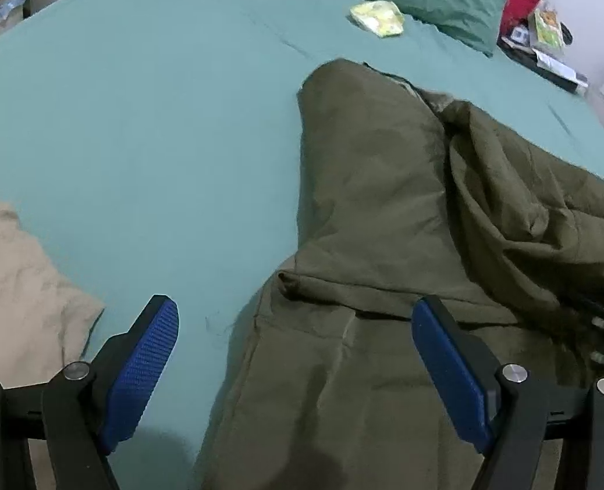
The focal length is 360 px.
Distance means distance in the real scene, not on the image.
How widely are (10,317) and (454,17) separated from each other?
0.99 metres

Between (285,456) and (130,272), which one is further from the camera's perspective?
(130,272)

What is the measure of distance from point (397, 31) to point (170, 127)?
54.3 cm

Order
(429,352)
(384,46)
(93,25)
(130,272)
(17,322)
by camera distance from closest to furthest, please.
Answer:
(429,352), (17,322), (130,272), (93,25), (384,46)

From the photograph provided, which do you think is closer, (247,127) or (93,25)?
(247,127)

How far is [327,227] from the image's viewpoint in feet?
0.77

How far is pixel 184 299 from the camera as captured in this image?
0.21 m

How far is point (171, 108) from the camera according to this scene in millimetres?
302

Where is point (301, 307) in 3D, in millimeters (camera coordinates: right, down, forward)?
(0, 34, 192)

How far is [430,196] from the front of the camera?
26.9 centimetres

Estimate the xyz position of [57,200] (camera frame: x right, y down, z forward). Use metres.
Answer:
(-0.175, -0.027, 0.214)

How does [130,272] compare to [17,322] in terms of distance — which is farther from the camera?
[130,272]

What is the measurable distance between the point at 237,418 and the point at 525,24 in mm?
1359

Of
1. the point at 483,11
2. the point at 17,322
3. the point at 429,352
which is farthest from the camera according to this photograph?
the point at 483,11

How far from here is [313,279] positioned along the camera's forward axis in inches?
7.84

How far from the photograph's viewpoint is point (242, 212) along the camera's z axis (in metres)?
0.26

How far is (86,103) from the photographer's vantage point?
27.6 cm

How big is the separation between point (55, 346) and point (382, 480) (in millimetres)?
175

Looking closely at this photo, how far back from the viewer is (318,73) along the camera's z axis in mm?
337

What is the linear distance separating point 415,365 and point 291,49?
0.42 meters

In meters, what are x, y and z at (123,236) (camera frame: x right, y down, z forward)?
(-0.117, -0.003, 0.216)

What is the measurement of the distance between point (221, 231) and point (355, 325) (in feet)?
0.36

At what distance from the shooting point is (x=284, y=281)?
193 millimetres
